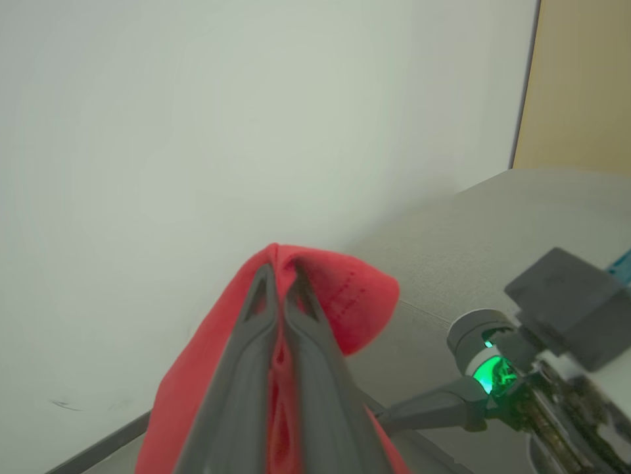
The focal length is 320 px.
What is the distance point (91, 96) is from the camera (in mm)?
453

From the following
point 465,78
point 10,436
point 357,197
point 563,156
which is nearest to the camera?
point 10,436

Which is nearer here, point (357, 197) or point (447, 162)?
point (357, 197)

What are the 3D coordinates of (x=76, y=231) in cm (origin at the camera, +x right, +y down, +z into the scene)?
(-39.0, -0.8, 48.6)

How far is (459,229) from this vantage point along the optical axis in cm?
70.3

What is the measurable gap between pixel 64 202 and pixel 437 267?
0.623m

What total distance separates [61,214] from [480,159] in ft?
5.299

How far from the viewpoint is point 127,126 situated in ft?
1.640

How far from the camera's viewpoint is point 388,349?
1.726 ft

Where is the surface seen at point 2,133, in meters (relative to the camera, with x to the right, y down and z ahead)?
(-0.436, -0.144, 0.389)

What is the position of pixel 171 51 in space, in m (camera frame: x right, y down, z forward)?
(-0.245, -0.320, 0.515)

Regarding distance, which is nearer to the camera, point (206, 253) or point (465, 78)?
point (206, 253)

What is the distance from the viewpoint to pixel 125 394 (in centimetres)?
61.7

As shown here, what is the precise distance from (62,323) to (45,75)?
0.397 metres

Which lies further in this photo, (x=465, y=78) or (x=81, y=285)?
(x=465, y=78)

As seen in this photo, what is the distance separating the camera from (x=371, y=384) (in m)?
0.568

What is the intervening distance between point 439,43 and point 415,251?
0.812 meters

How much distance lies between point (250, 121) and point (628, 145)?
1549 millimetres

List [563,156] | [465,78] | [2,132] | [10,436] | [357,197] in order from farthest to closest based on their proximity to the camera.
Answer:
[563,156], [465,78], [357,197], [10,436], [2,132]

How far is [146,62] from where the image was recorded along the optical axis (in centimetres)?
49.4

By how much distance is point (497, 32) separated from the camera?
1.327 metres

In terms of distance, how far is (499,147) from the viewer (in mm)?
1664

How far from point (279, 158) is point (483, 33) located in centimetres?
107.5
